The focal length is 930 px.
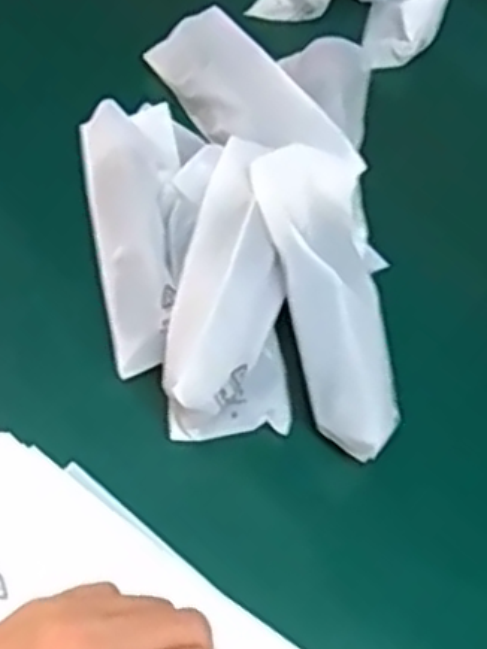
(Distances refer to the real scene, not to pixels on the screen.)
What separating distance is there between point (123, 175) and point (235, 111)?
7.4 centimetres

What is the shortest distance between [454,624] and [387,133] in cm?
30.3

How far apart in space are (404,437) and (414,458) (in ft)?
0.037

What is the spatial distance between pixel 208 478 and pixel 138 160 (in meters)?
0.169

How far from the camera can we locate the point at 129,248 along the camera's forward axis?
47.8cm

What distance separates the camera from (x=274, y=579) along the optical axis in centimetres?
43.7

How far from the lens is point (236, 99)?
51.0cm

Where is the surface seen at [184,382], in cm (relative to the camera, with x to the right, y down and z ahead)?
(-2.6, 2.5, 40.2)

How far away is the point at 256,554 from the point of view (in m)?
0.443

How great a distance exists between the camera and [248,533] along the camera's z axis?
0.446 metres

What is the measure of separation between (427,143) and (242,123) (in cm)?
14.6

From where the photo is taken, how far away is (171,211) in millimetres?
481

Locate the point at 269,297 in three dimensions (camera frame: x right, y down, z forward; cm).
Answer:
(1.2, -1.3, 45.6)

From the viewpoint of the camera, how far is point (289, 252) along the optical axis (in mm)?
452

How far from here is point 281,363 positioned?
45.8cm

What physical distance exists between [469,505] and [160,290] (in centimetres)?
17.8

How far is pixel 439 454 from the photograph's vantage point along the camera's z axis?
0.460 meters

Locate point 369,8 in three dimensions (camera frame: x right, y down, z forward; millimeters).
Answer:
(80, -203, 610)
